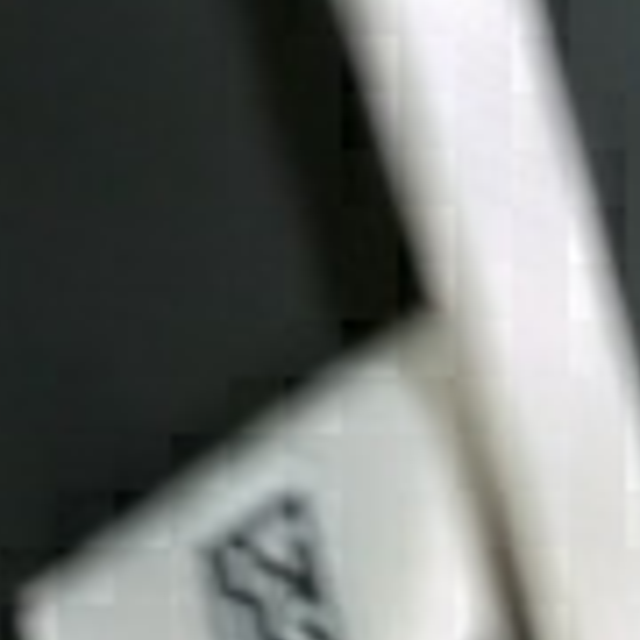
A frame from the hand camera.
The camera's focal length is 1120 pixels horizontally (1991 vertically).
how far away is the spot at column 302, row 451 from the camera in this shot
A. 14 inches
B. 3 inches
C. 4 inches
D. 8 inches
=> D
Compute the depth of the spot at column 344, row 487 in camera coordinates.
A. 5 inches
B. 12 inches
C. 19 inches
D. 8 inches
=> D
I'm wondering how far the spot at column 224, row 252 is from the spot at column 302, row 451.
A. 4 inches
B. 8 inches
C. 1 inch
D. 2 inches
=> C
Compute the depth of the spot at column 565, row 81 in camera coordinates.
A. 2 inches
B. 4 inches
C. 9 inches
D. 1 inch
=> C
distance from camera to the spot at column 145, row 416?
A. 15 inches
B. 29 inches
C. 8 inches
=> C
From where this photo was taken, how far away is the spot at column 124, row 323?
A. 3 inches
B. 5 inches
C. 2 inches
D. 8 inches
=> D
